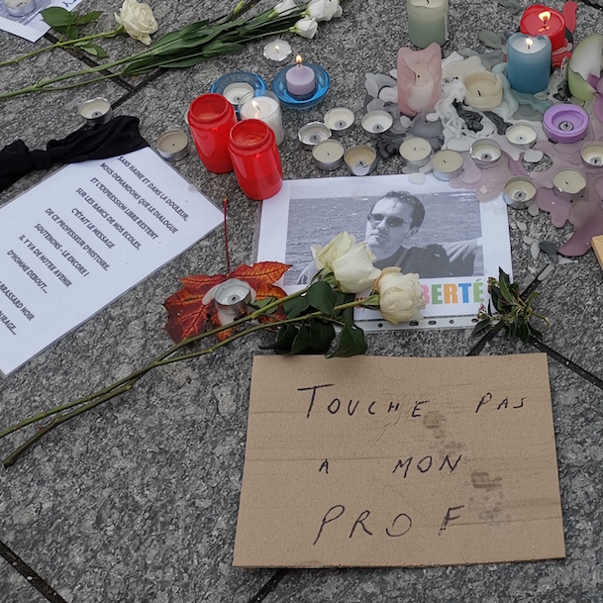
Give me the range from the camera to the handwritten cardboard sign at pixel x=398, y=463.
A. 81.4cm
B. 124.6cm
B. 124.6cm

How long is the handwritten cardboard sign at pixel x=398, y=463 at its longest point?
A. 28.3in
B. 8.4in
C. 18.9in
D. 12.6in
D. 12.6in

